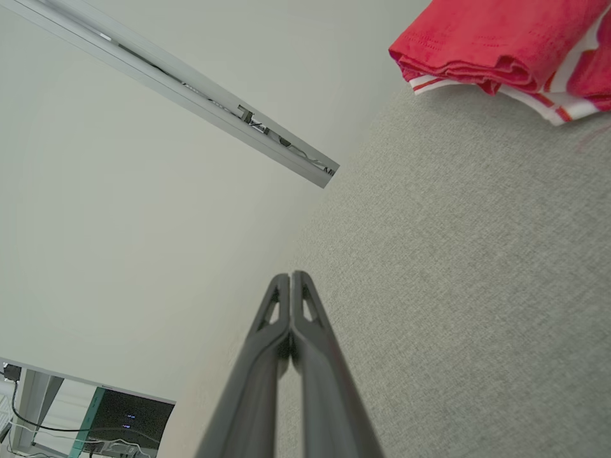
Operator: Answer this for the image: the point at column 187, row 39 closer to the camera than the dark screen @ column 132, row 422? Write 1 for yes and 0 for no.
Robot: 1
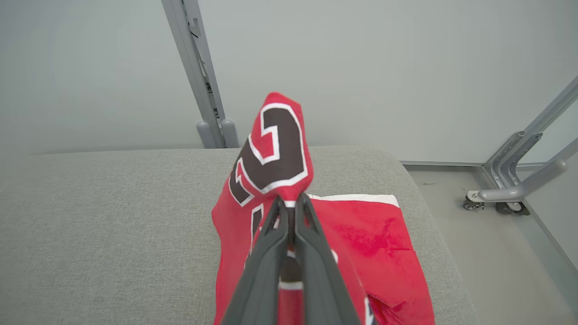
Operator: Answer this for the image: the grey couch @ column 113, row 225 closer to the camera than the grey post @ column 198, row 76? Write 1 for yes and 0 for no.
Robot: 1
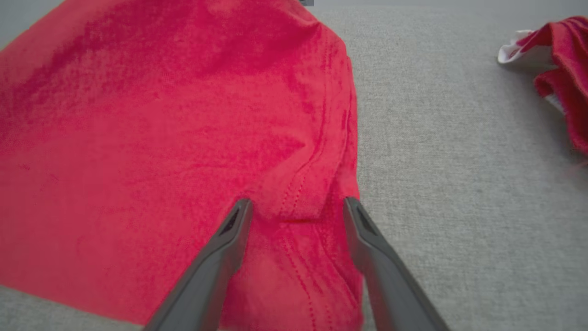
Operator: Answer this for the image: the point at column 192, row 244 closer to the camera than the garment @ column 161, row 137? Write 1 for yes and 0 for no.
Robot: 1
